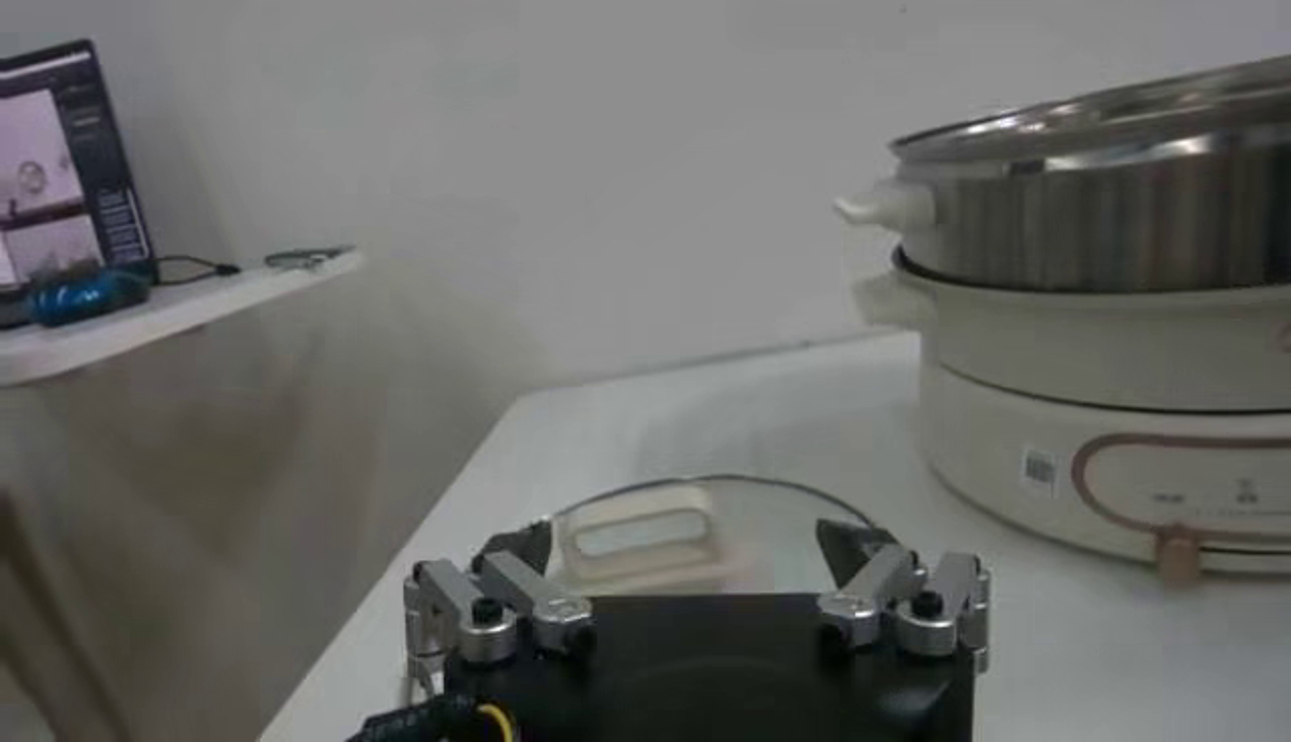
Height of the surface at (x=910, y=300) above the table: 13 cm.
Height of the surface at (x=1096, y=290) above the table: 15 cm.
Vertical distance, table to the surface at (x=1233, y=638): 0 cm.
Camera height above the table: 25 cm.
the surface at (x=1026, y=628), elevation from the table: 0 cm.
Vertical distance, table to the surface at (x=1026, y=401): 9 cm.
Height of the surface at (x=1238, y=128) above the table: 21 cm.
